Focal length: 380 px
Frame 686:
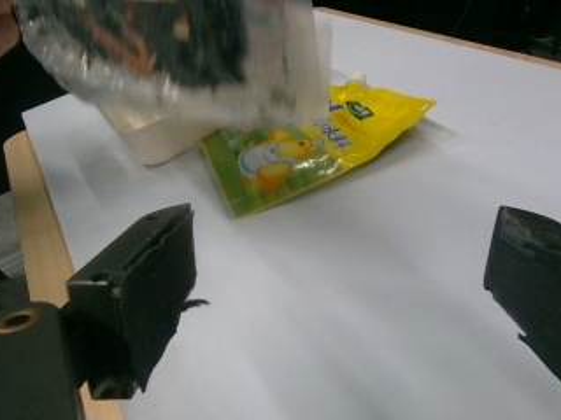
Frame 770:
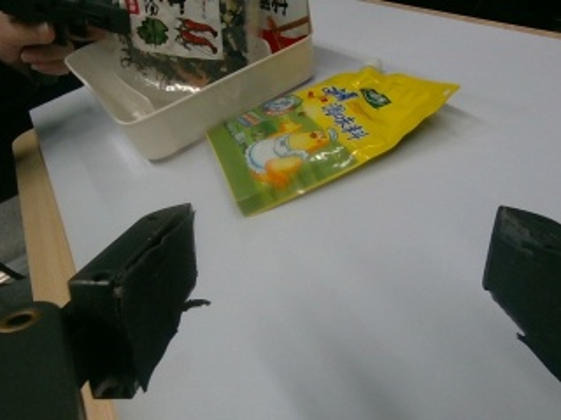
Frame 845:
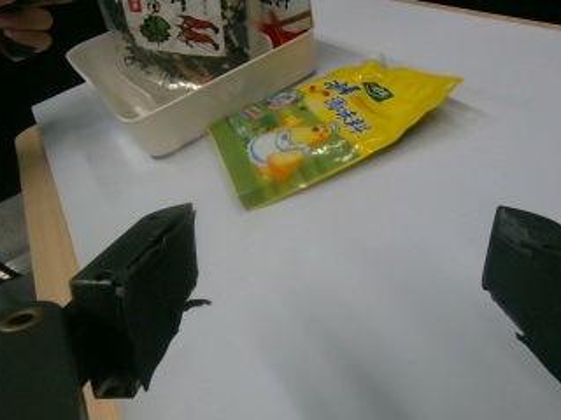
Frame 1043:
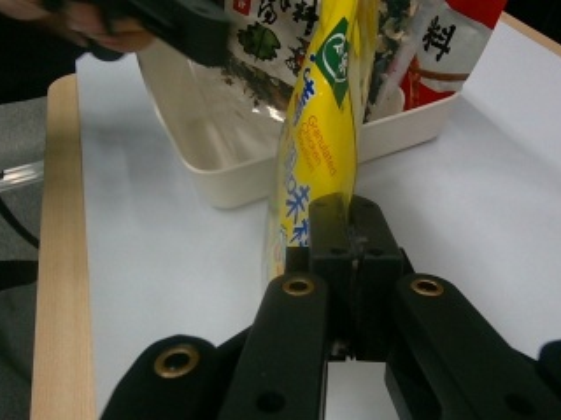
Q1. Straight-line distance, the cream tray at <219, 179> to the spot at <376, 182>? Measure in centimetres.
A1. 12.4

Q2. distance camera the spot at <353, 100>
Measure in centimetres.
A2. 10.6

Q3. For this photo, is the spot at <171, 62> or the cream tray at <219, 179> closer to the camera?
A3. cream tray at <219, 179>

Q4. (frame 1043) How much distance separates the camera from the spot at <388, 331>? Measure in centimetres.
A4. 8.0

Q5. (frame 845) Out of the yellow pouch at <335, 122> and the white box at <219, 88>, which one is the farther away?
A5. white box

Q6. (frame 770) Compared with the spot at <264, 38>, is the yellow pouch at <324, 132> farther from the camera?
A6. no

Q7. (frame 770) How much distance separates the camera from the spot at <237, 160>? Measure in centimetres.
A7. 32.4

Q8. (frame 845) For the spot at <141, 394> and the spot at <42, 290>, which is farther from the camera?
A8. spot at <42, 290>

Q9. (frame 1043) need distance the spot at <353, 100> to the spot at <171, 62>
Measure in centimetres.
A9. 24.6

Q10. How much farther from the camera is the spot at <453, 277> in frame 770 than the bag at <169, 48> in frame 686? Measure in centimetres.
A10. 5.7

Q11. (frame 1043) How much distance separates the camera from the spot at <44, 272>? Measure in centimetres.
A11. 29.0

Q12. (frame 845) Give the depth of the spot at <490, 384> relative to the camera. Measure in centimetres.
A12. 16.9

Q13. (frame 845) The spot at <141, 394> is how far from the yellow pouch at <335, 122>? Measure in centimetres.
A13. 23.9

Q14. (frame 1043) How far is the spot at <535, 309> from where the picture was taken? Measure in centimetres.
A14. 22.5

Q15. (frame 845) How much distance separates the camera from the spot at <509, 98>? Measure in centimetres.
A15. 30.9

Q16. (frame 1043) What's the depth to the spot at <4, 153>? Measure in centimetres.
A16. 131.9

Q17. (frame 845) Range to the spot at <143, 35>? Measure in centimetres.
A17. 38.3

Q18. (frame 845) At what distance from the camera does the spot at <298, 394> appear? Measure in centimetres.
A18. 19.0

